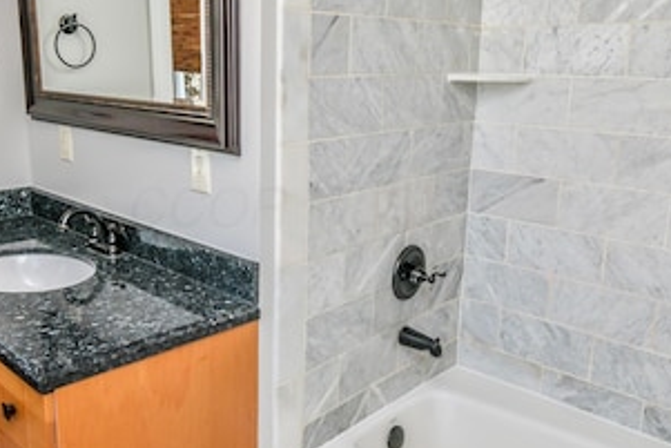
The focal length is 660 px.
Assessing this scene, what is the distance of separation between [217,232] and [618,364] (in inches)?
48.1

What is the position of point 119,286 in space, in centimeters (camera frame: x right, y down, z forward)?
(-56, 16, 167)

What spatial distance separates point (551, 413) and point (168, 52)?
5.05 ft

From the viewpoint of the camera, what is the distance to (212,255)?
1663mm

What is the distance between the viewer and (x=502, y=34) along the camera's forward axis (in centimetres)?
206

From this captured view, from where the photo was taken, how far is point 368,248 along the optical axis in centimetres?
180

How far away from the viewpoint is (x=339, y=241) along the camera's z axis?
1.69 meters

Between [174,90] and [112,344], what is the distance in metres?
0.69

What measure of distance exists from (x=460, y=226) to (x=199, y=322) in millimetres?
1048

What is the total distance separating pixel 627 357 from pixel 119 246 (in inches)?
59.0

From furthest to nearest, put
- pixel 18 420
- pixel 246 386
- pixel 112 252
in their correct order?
1. pixel 112 252
2. pixel 246 386
3. pixel 18 420

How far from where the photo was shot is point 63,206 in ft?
7.09

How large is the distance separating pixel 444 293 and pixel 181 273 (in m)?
0.88

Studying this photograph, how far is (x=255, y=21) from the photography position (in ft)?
4.69

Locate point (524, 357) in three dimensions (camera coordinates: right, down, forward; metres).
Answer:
(0.59, 0.42, 2.19)

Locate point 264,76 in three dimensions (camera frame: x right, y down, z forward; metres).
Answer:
(-0.16, -0.33, 1.44)

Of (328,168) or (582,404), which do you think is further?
(582,404)

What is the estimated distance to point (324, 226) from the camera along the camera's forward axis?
1.63 meters

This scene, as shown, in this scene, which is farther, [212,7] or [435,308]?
[435,308]

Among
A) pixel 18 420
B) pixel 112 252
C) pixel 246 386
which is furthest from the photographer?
pixel 112 252

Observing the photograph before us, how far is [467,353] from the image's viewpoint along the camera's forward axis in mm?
2326

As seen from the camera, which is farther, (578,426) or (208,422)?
(578,426)

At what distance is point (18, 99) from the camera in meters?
2.22
